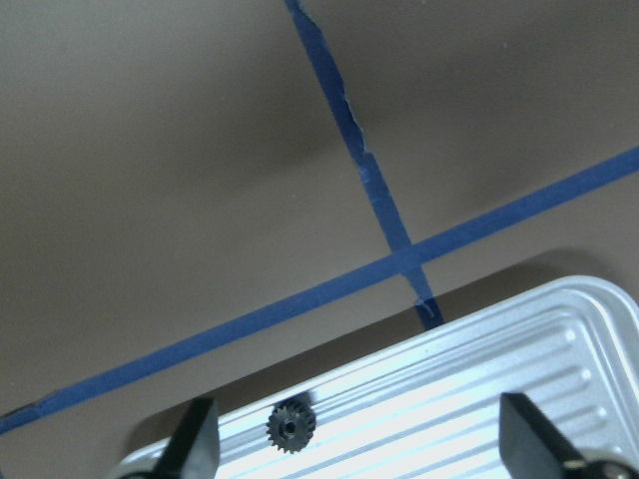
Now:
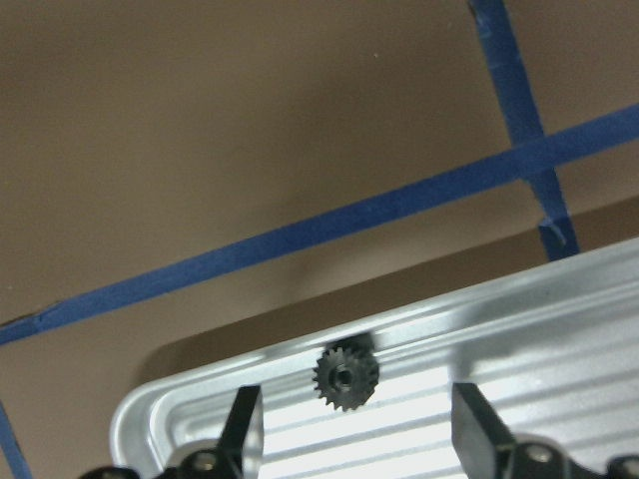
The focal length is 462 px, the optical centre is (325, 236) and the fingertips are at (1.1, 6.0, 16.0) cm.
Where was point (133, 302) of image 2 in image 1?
[119, 386]
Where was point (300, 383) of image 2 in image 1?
[256, 436]
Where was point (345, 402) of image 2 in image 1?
[292, 446]
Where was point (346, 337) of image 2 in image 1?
[290, 397]
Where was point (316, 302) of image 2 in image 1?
[264, 373]
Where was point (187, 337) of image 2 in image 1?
[166, 409]
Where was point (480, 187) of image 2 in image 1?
[373, 281]
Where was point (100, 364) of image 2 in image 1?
[94, 439]
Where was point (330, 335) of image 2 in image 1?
[278, 397]
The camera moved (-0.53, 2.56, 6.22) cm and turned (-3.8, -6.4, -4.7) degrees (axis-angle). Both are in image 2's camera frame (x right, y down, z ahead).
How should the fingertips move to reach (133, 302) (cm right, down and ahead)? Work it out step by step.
Same point in image 1: (119, 386)
Lens distortion: small
Without the rotation = (119, 386) rotated by (3.8, 6.4, 4.7) degrees = (172, 333)
Parallax in x = 172 - 133 = 39 px
Pixels from centre = 172 - 325 = -153 px
Depth = (focal length * move right - pixels from centre * move ahead) / parallax = (462 * (-0.53) - (-153) * 6.22) / 39 = (-244.86 - (-951.66)) / 39 = 706.8 / 39 = 18.1 cm
Right of the camera = (x - centre x) * depth / focal length = (133 - 325) * 18.1 / 462 = -7.5 cm
Down from the camera = (y - centre y) * depth / focal length = (302 - 236) * 18.1 / 462 = 2.6 cm
From the fingertips = (right, down, depth) - fingertips = (-7.5, 2.6, 18.1) - (1.1, 6.0, 16.0) = (-8.6, -3.4, 2.1) cm
If I closed now, would that point be between the fingertips? no
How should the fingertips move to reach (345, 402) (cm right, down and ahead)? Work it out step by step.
Same point in image 1: (292, 446)
Lens distortion: small
Without the rotation = (292, 446) rotated by (3.8, 6.4, 4.7) degrees = (328, 408)
Parallax in x = 328 - 345 = -17 px
Pixels from centre = 328 - 325 = 3 px
Depth = (focal length * move right - pixels from centre * move ahead) / parallax = (462 * (-0.53) - 3 * 6.22) / (-17) = (-244.86 - 18.66) / (-17) = -263.52 / (-17) = 15.5 cm
Right of the camera = (x - centre x) * depth / focal length = (345 - 325) * 15.5 / 462 = 0.7 cm
Down from the camera = (y - centre y) * depth / focal length = (402 - 236) * 15.5 / 462 = 5.6 cm
From the fingertips = (right, down, depth) - fingertips = (0.7, 5.6, 15.5) - (1.1, 6.0, 16.0) = (-0.4, -0.4, -0.5) cm
If I closed now, would that point be between the fingertips? yes
